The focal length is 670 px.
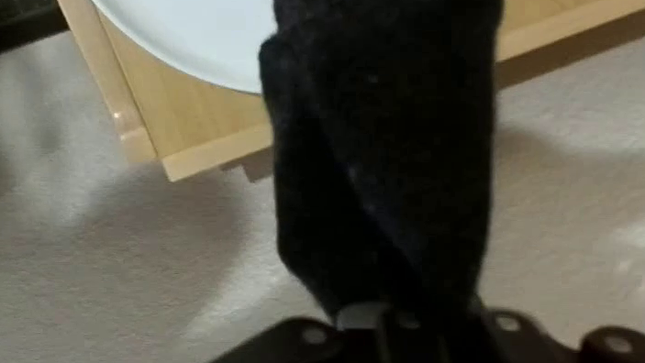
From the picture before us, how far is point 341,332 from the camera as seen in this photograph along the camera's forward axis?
127mm

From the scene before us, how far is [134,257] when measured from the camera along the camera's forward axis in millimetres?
549

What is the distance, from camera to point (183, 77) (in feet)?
1.275

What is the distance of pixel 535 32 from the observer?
44.8 cm

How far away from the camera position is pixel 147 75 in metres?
0.382

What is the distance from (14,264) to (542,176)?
0.443 meters

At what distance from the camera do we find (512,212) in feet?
1.613

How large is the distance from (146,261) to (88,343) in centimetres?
8.4

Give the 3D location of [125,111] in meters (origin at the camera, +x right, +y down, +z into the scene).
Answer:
(-0.121, -0.043, 0.413)

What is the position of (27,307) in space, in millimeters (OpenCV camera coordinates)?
(-234, 100, 524)

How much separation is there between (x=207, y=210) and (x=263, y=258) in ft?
0.299

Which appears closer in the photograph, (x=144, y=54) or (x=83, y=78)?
(x=144, y=54)

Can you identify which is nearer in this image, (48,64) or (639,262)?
(639,262)

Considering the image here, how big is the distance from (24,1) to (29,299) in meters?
0.663

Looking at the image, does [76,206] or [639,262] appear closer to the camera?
[639,262]

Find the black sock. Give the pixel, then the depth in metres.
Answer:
(386,122), 0.116 metres

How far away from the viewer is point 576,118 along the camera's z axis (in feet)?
1.862

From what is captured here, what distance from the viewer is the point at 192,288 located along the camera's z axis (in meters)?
0.505
